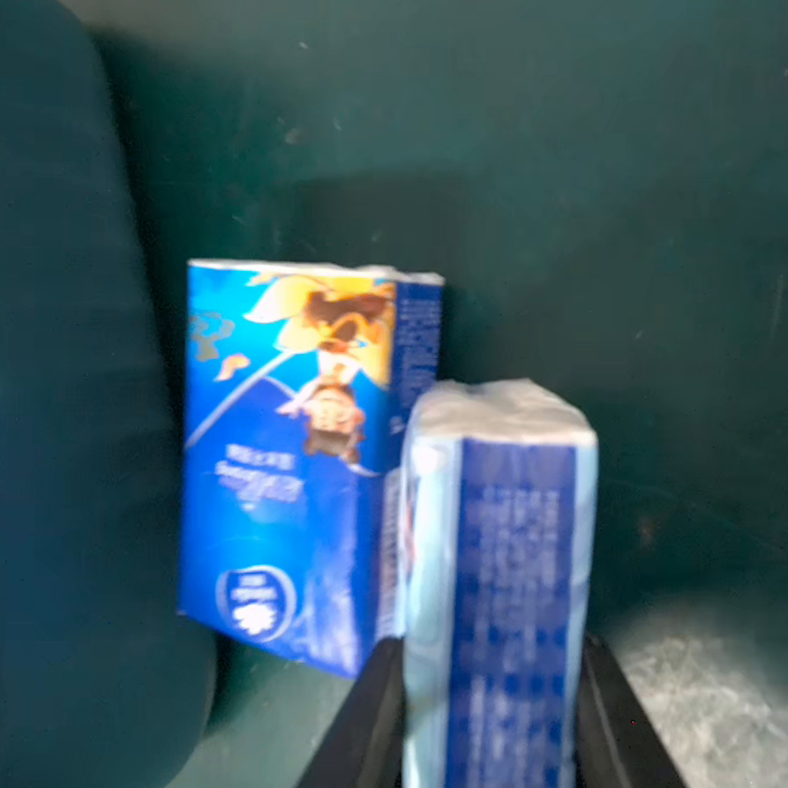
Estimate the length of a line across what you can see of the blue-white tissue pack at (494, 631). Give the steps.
True size ≈ 2.2 cm
Edge pixels: (405, 629), (582, 634)
Apparent size = √((582 - 405)² + (634 - 629)²) = 177 px
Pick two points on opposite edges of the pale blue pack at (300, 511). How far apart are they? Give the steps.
True size ≈ 7.3 cm
Edge pixels: (292, 658), (316, 265)
Apparent size = √((316 - 292)² + (658 - 265)²) = 394 px
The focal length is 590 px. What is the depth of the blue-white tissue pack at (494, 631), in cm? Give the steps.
Distance from the camera = focal length · true size / apparent size = 590 · 2.2 / 177 = 7.3 cm
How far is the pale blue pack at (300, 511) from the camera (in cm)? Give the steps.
Distance from the camera = focal length · true size / apparent size = 590 · 7.3 / 394 = 10.9 cm
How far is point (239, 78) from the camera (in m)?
0.16
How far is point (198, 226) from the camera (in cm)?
16.8
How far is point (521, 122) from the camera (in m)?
0.13
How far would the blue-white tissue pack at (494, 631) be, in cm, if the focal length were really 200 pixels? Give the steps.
Distance from the camera = focal length · true size / apparent size = 200 · 2.2 / 177 = 2.5 cm
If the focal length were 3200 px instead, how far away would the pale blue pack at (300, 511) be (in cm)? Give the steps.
Distance from the camera = focal length · true size / apparent size = 3200 · 7.3 / 394 = 59.3 cm
